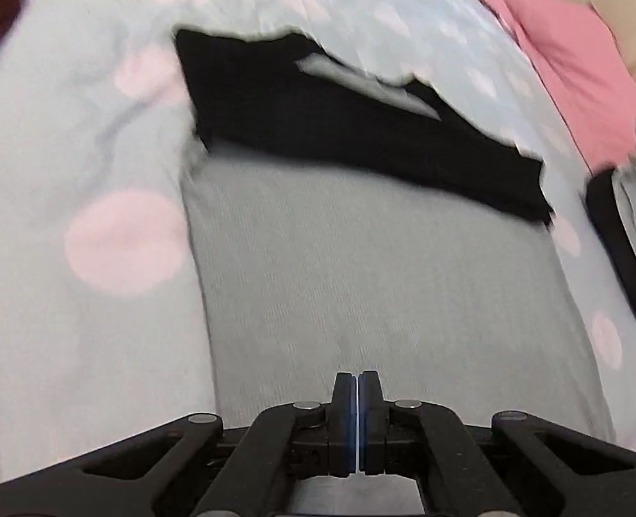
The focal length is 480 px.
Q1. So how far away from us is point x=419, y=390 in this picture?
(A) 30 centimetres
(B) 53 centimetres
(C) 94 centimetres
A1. A

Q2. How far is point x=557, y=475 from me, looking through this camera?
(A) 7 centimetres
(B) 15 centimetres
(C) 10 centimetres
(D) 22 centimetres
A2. A

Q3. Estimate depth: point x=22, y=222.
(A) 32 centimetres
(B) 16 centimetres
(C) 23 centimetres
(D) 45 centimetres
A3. C

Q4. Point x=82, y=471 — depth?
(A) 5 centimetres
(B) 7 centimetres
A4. B

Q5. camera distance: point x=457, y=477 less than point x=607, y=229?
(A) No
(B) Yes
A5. B

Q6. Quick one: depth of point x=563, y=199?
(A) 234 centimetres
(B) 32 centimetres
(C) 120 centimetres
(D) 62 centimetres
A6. D

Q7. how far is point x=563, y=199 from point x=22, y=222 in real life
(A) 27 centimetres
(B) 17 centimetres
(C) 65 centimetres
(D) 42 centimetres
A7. C

